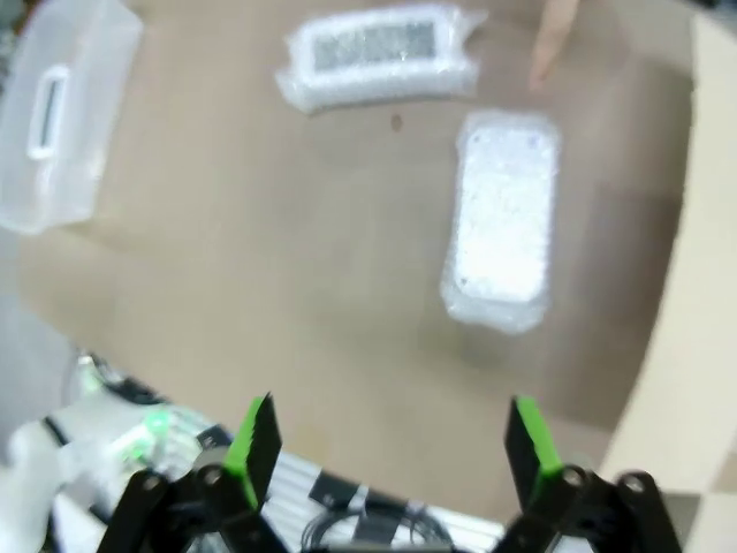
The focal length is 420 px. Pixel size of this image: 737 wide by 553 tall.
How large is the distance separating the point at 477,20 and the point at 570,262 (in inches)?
9.12

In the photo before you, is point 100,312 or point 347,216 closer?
point 347,216

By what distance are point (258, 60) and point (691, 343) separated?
47.1cm

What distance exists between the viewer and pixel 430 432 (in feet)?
1.262

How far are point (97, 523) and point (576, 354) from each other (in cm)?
96.4

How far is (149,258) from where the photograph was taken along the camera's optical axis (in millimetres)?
452

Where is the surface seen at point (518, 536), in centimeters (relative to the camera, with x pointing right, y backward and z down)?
(3.0, -7.0, 5.0)

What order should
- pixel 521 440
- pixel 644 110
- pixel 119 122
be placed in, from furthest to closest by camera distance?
pixel 119 122
pixel 644 110
pixel 521 440

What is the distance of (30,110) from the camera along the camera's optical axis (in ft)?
1.447

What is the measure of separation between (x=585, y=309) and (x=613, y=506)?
0.293 meters

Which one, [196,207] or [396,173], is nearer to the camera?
[396,173]

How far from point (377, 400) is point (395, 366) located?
0.039 metres

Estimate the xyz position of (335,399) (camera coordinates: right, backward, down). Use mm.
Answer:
(-32, -406, 112)

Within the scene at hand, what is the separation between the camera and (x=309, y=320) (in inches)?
15.97

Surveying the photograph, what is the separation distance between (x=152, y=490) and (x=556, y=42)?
0.437m

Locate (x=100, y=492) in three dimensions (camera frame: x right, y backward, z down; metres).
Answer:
(-0.609, -0.731, 0.468)

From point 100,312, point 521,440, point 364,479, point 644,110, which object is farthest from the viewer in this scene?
point 100,312

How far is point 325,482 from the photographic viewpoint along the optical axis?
1.864 ft

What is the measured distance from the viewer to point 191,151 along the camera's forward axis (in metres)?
0.426

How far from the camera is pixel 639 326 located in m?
0.327

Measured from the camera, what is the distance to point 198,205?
428mm

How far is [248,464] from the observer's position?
10.2cm

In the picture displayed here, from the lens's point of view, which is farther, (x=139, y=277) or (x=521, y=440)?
(x=139, y=277)
